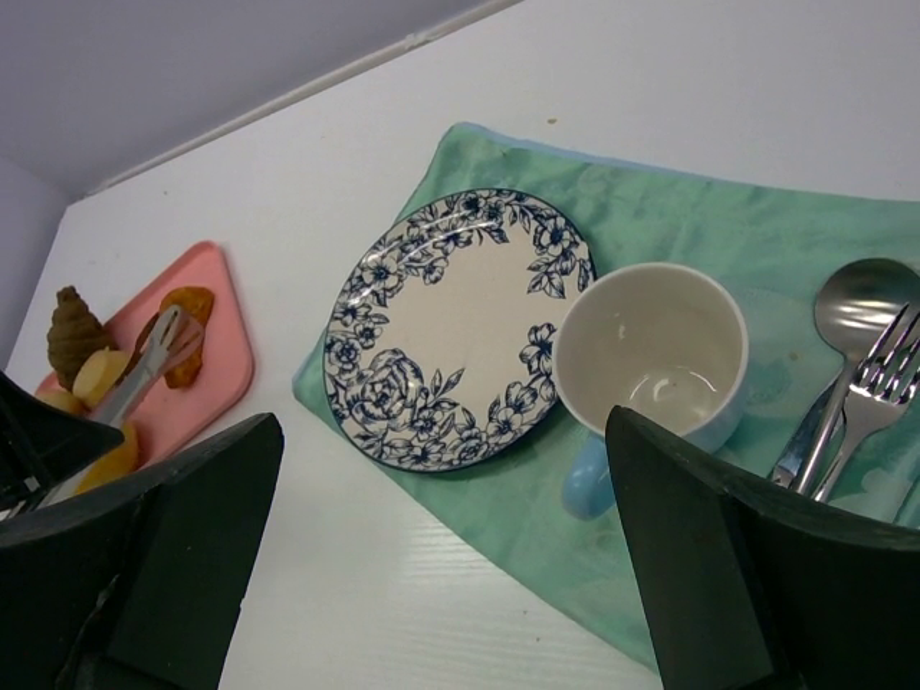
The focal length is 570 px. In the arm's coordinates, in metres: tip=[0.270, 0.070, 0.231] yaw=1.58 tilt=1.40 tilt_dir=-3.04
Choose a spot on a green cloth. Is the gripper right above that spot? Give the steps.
Green cloth: pixel (771, 243)
Where the gripper would land: (587, 515)
Error right in the picture ≈ 0.108 m
Error up in the picture ≈ 0.158 m
Picture right, in the arm's axes = (cos(yaw), sin(yaw)) = (cos(1.58), sin(1.58)) = (-0.009, 1.000)
Picture up, in the arm's axes = (-sin(yaw), cos(yaw)) = (-1.000, -0.009)
Move = error right * picture right + error up * picture up = 0.108 * (-0.009, 1.000) + 0.158 * (-1.000, -0.009) = (-0.159, 0.107) m
New position = tip + move = (0.270, 0.070) + (-0.159, 0.107) = (0.111, 0.177) m
Length of the move = sqrt((-0.159)^2 + 0.107^2) = 0.192 m
Lined up (within 0.02 m)? 0.192 >= 0.02, so no
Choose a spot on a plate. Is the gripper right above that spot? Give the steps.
Plate: pixel (449, 312)
Where the gripper would land: (587, 515)
Error right in the picture ≈ -0.104 m
Error up in the picture ≈ 0.171 m
Picture right, in the arm's axes = (cos(yaw), sin(yaw)) = (cos(1.58), sin(1.58)) = (-0.009, 1.000)
Picture up, in the arm's axes = (-sin(yaw), cos(yaw)) = (-1.000, -0.009)
Move = error right * picture right + error up * picture up = -0.104 * (-0.009, 1.000) + 0.171 * (-1.000, -0.009) = (-0.170, -0.106) m
New position = tip + move = (0.270, 0.070) + (-0.170, -0.106) = (0.100, -0.036) m
Length of the move = sqrt((-0.170)^2 + (-0.106)^2) = 0.200 m
Lined up (within 0.02 m)? 0.200 >= 0.02, so no
